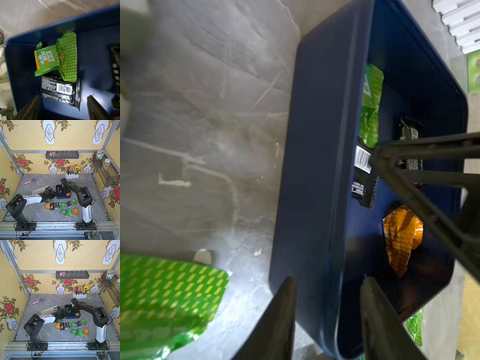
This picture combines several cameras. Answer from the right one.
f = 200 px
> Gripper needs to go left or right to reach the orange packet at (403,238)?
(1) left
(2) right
2
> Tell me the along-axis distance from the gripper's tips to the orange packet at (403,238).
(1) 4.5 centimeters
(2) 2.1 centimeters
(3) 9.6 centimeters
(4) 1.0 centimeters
3
